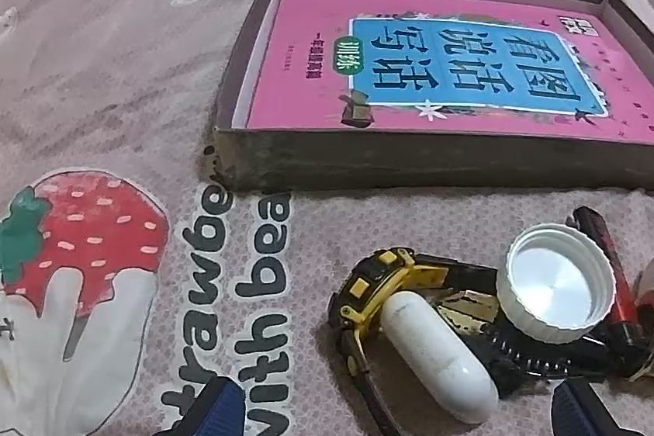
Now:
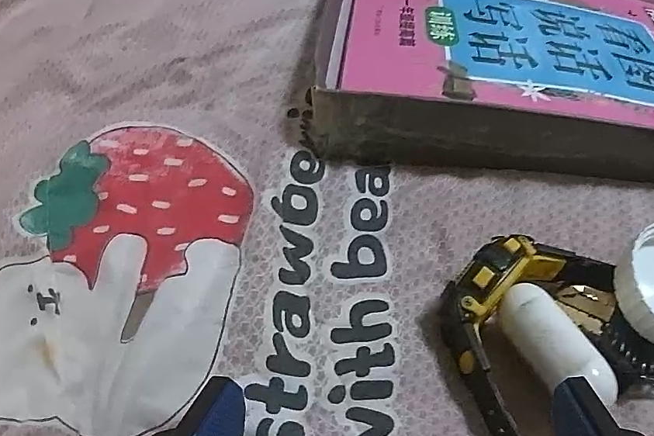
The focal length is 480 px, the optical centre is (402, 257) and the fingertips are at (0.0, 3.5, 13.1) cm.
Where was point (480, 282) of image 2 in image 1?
[356, 293]
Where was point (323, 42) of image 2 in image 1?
[228, 84]
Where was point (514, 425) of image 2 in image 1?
[394, 421]
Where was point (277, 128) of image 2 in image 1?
[193, 165]
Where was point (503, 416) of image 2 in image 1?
[384, 414]
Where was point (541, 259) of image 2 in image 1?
[423, 268]
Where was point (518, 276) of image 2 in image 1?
[398, 285]
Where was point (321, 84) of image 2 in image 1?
[224, 123]
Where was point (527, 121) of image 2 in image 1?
[419, 141]
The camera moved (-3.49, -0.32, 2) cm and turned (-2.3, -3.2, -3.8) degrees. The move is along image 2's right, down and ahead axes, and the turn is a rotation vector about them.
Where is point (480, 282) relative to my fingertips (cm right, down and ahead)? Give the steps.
Match in image 1: (356, 293)
Lens distortion: small
Without the rotation = (356, 293) rotated by (2.3, 3.2, 3.8) degrees = (381, 271)
Disparity in x = 381 - 480 = -99 px
Pixels from centre = 381 - 402 = -21 px
Depth = (focal length · move right - pixels from centre · move ahead) / disparity = (480 · (-3.49) - (-21) · 2) / (-99) = (-1675.2 - (-42)) / (-99) = -1633.2 / (-99) = 16.5 cm
Right of the camera = (x - centre x) · depth / focal length = (480 - 402) · 16.5 / 480 = 2.7 cm
Down from the camera = (y - centre y) · depth / focal length = (282 - 257) · 16.5 / 480 = 0.9 cm
Offset = (right, down, depth) - fingertips = (2.7, 0.9, 16.5) - (0.0, 3.5, 13.1) = (2.7, -2.6, 3.4) cm
Between the fingers? no
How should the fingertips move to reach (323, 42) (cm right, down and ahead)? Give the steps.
Match in image 1: (228, 84)
Lens distortion: too large to triangulate
Estimated depth ≈ 21.7 cm
Right of the camera ≈ -3.9 cm
Down from the camera ≈ -10.6 cm
Offset = (right, down, depth) - fingertips = (-3.9, -10.6, 21.7) - (0.0, 3.5, 13.1) = (-3.9, -14.1, 8.6) cm
Between the fingers? no
